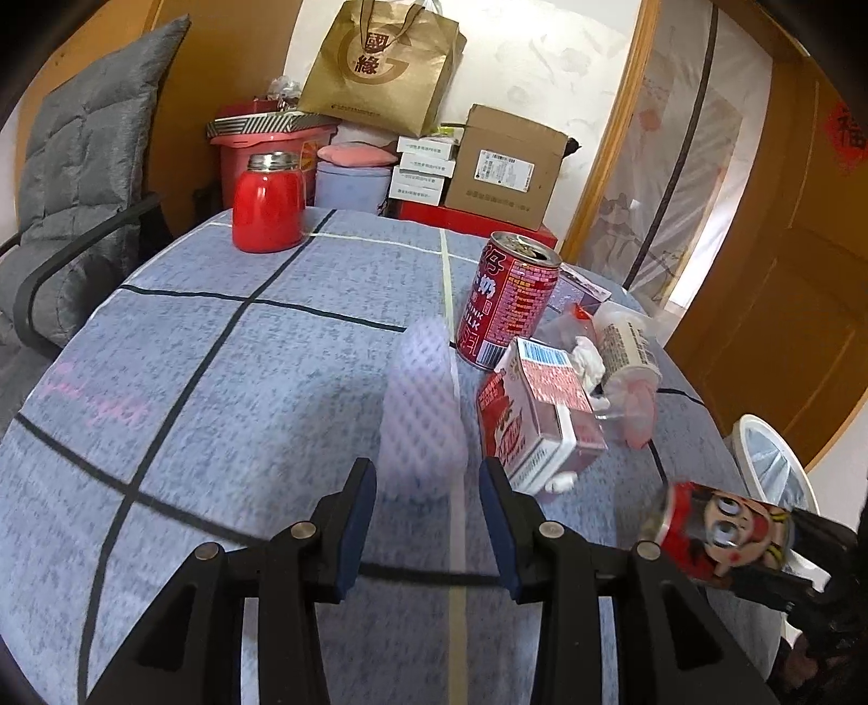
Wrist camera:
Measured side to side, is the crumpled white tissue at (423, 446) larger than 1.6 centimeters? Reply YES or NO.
YES.
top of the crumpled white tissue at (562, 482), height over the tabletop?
The top of the crumpled white tissue at (562, 482) is 2.7 centimeters above the tabletop.
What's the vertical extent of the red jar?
The red jar rises 8.9 centimeters from the tabletop.
